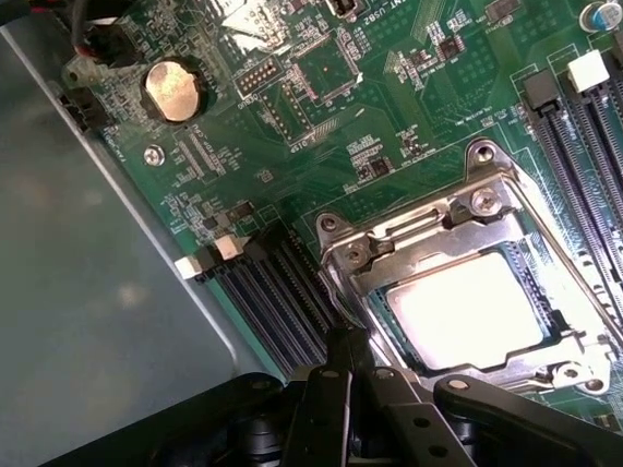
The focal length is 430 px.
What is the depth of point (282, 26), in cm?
13.2
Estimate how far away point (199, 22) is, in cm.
13.8
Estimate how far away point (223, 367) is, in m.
0.176
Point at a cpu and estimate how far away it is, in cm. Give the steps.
Pixel: (469, 310)
Opposite edges: (410, 341), (524, 294)
Size in pixels = sqrt((524 - 410)**2 + (341 - 294)**2) = 123 px
Physical size ~ 4.2 cm
Distance = focal length * physical size / size in pixels = 430 * 4.2 / 123 = 14.7 cm
